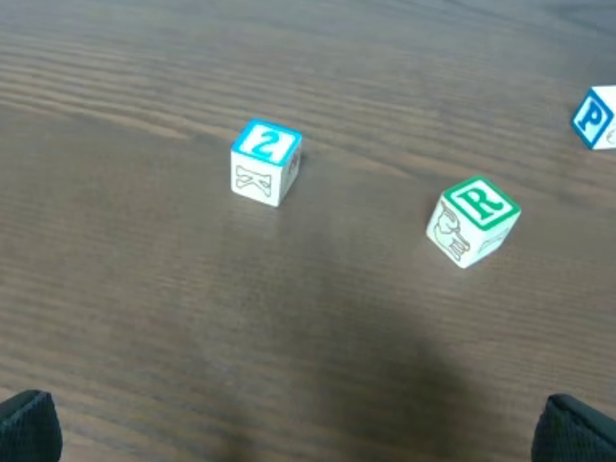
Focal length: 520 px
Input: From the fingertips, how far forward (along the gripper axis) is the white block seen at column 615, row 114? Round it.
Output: 25 cm
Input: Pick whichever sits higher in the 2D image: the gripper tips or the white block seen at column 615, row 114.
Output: The white block seen at column 615, row 114
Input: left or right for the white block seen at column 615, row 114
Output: Right
